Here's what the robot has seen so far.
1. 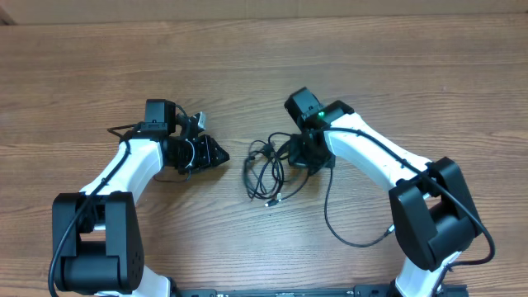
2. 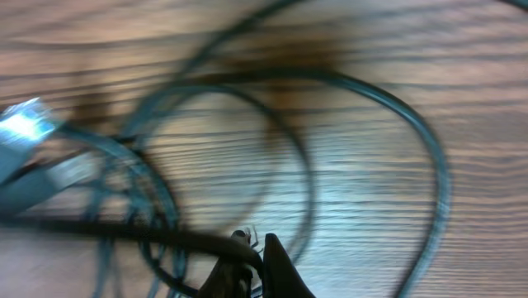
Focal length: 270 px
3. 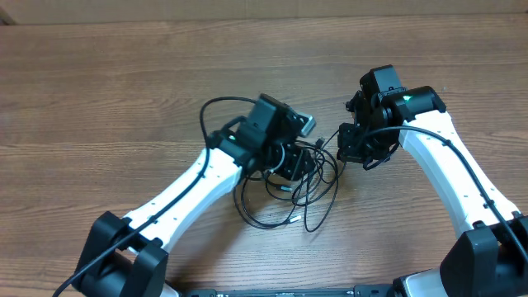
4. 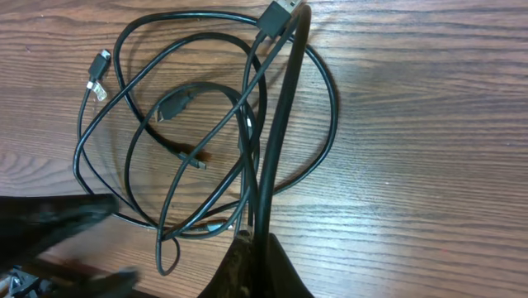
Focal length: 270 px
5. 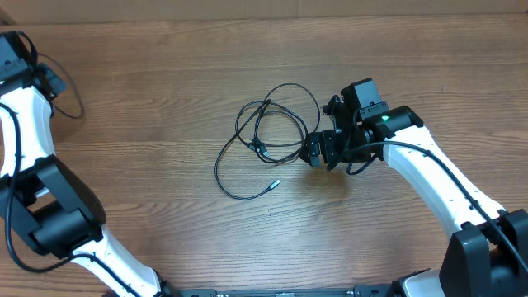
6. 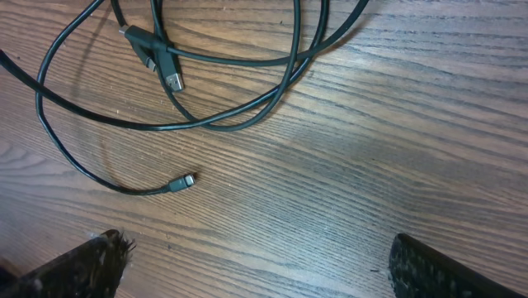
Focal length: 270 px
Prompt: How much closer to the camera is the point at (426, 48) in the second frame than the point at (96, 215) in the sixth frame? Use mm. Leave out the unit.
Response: 195

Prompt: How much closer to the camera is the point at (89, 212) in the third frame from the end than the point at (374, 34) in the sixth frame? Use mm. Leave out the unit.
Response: 28

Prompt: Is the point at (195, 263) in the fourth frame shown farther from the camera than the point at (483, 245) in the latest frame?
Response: yes

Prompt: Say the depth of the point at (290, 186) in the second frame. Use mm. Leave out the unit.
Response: 126

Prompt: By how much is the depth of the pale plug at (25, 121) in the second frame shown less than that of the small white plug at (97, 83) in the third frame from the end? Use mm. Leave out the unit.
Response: 132

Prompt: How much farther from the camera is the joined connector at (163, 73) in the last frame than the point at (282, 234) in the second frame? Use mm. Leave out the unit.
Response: 74

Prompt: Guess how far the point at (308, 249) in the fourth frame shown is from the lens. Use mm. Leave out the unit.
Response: 255

